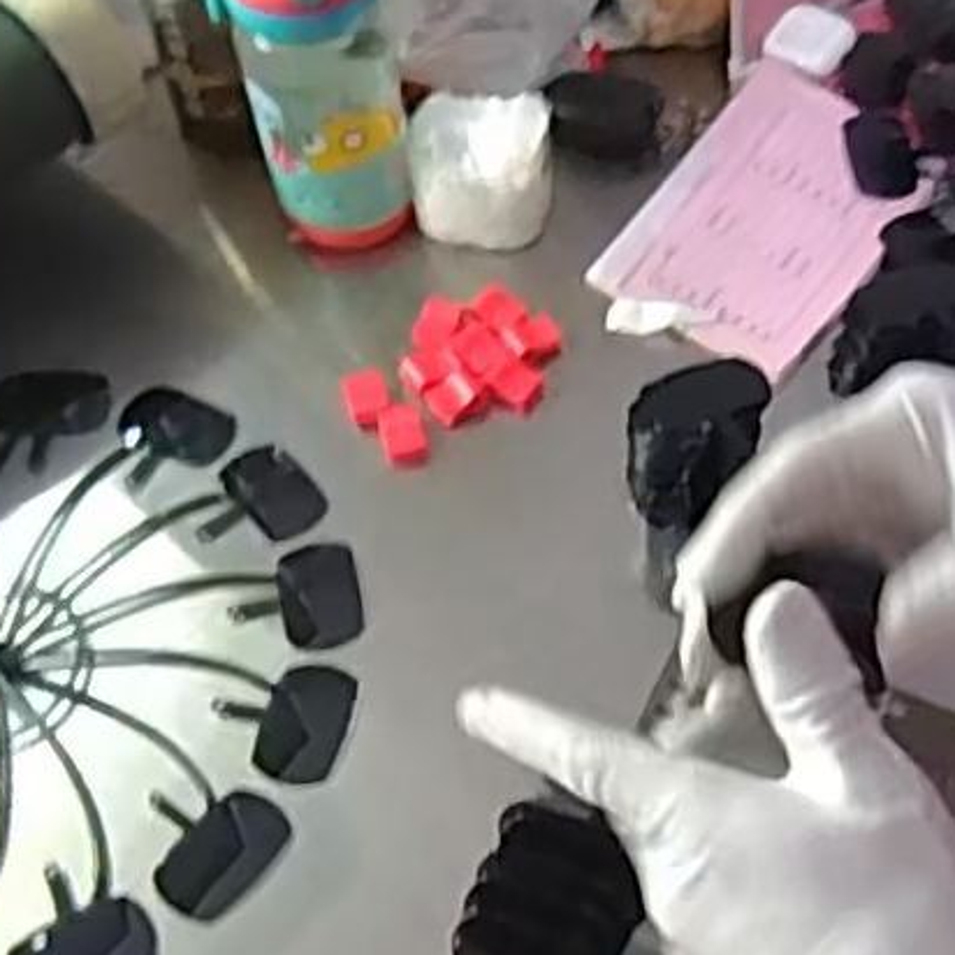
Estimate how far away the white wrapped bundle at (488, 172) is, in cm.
77.4
